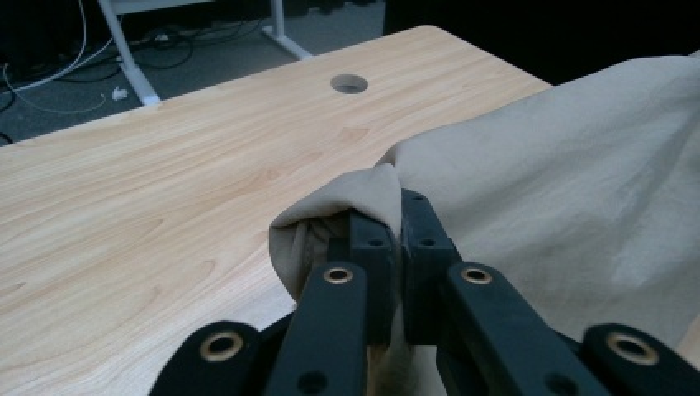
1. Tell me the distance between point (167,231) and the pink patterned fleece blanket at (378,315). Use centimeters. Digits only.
No pink patterned fleece blanket in view
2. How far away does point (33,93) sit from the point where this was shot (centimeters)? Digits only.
149
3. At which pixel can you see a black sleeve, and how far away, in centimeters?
Not visible
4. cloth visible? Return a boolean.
True
